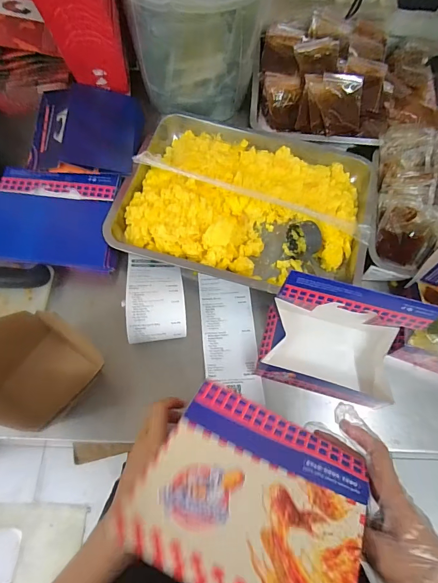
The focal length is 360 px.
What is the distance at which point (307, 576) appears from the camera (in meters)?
0.246

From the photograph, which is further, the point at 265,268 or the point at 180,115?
the point at 180,115

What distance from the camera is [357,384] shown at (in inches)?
20.37

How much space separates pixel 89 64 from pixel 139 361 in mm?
486

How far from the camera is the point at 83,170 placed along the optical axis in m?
0.580

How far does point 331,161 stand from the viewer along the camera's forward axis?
0.637m

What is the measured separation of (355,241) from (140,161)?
0.373 meters

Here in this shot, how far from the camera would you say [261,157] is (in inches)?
25.05

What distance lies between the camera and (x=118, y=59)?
59.0cm

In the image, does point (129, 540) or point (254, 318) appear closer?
point (129, 540)

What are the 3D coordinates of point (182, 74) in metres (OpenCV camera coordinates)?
(-0.059, -0.355, 0.584)

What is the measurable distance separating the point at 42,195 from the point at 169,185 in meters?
0.197

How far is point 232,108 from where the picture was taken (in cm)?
68.5

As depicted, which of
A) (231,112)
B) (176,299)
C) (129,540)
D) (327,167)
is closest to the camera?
(129,540)

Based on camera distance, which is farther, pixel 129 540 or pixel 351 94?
pixel 351 94

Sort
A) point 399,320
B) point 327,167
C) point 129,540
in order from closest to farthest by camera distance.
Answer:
point 129,540
point 399,320
point 327,167

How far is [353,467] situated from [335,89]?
2.032 feet

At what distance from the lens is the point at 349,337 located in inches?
20.97

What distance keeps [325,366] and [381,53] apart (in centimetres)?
64.1

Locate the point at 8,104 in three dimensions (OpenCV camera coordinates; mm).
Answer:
(-382, -339, 653)

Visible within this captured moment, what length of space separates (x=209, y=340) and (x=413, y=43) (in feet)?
2.480

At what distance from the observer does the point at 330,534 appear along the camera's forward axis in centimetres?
27.0

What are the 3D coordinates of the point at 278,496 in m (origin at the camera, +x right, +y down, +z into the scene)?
(0.049, 0.168, 0.294)
